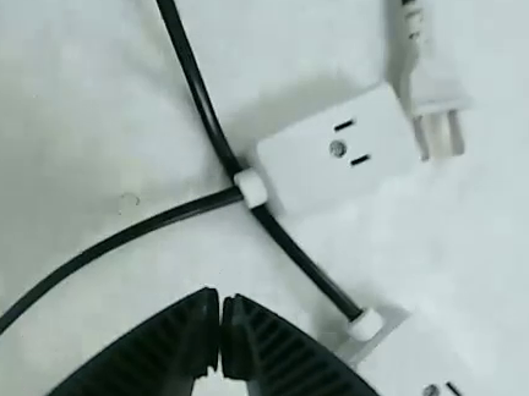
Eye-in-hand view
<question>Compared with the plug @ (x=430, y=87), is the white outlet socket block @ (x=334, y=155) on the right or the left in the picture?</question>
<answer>left</answer>
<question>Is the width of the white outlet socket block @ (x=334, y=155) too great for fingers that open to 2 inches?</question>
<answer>no</answer>
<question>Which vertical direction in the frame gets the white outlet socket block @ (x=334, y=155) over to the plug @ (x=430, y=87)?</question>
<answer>up</answer>
